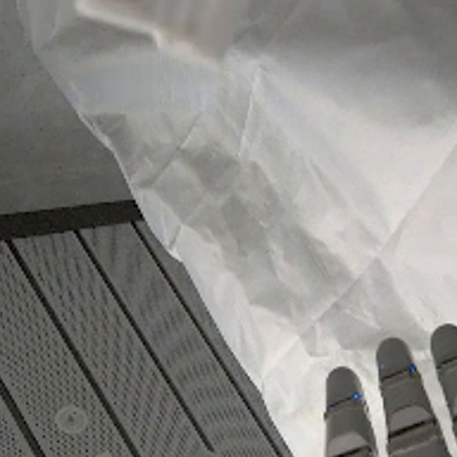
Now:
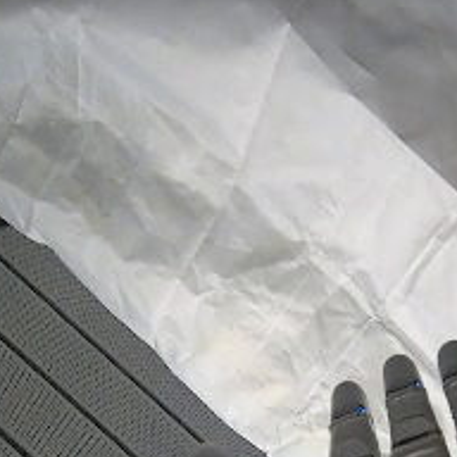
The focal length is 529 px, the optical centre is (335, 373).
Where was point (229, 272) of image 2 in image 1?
[350, 344]
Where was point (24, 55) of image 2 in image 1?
[203, 88]
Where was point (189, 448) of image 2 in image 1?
out of view
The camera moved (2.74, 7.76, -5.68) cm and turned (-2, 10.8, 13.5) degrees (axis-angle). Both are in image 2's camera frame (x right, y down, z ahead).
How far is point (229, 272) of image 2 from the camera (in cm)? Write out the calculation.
In image 1: (350, 344)
Lens distortion: small, but non-square pixels can throw off triangulation
Depth by eye ≈ 69.7 cm
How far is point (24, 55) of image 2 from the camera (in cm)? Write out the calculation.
In image 1: (203, 88)
Lens distortion: small, but non-square pixels can throw off triangulation
Depth by eye ≈ 68.9 cm
